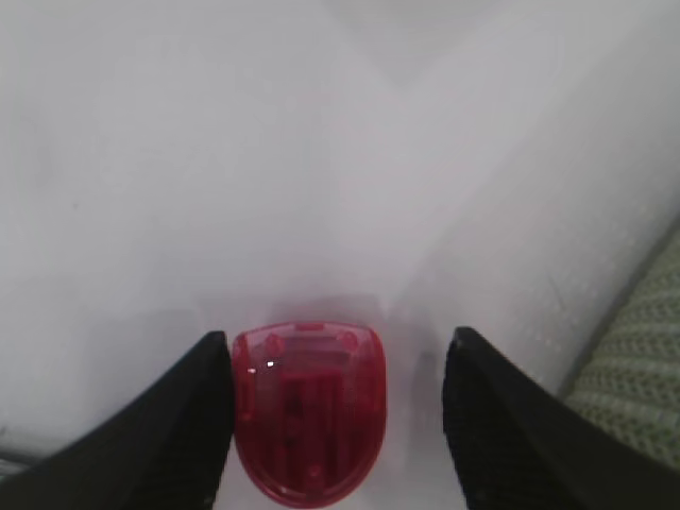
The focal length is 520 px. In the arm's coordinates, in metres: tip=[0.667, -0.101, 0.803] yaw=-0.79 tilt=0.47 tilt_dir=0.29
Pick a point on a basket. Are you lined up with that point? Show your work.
Basket: at (633, 393)
Where the gripper would land: (333, 341)
Gap right in the image ≈ 0.066 m
Gap up in the image ≈ -0.012 m
Image right, in the arm's axes = (cos(yaw), sin(yaw)) = (cos(-0.79), sin(-0.79)) = (0.704, -0.710)
Image up, in the arm's axes = (-sin(yaw), cos(yaw)) = (0.710, 0.704)
Move = gap right × image right + gap up × image up = 0.066 × (0.704, -0.710) + (-0.012) × (0.710, 0.704) = (0.038, -0.055) m
Target = tip + move = (0.667, -0.101) + (0.038, -0.055) = (0.705, -0.156) m
Distance to move = √(0.038² + (-0.055)²) = 0.067 m
Lined up (within 0.02 m)? 0.067 ≥ 0.02, so no
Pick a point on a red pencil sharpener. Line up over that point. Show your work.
Red pencil sharpener: at (309, 409)
Where the gripper would land: (333, 341)
Gap right in the image ≈ -0.006 m
Gap up in the image ≈ -0.016 m
Image right, in the arm's axes = (cos(yaw), sin(yaw)) = (cos(-0.79), sin(-0.79)) = (0.704, -0.710)
Image up, in the arm's axes = (-sin(yaw), cos(yaw)) = (0.710, 0.704)
Move = gap right × image right + gap up × image up = -0.006 × (0.704, -0.710) + (-0.016) × (0.710, 0.704) = (-0.016, -0.007) m
Target = tip + move = (0.667, -0.101) + (-0.016, -0.007) = (0.651, -0.108) m
Distance to move = √((-0.016)² + (-0.007)²) = 0.017 m
Lined up before the move (within 0.02 m)? 0.017 < 0.02, so yes
